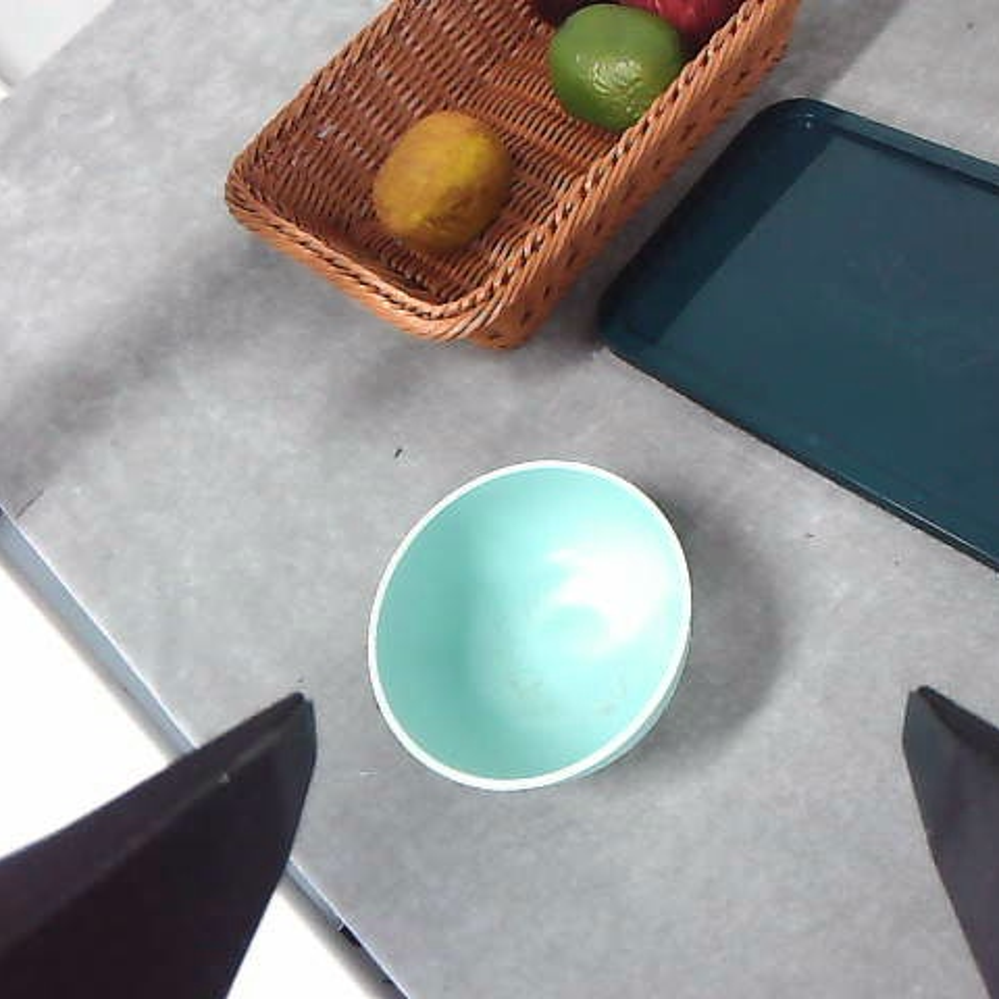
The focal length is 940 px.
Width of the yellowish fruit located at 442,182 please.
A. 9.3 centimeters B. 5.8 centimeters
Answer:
B
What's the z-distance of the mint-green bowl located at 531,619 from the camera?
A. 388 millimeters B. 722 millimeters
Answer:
A
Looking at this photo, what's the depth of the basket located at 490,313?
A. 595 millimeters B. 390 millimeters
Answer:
B
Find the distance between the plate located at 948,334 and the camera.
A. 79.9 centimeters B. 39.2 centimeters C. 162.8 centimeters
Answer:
B
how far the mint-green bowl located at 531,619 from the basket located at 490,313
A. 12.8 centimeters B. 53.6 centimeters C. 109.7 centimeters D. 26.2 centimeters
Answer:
A
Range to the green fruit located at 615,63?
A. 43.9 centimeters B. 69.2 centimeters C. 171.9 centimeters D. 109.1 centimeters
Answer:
A
